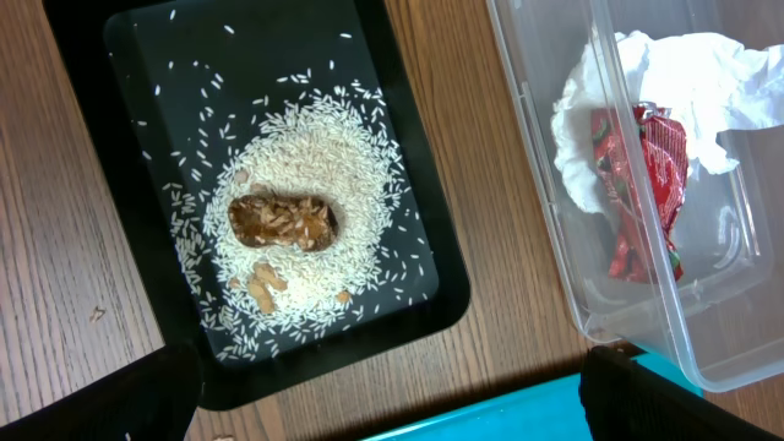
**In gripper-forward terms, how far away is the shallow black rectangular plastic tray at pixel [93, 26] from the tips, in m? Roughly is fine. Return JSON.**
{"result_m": 0.21}

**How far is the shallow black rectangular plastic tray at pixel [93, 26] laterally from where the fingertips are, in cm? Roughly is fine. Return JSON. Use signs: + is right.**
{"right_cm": -19}

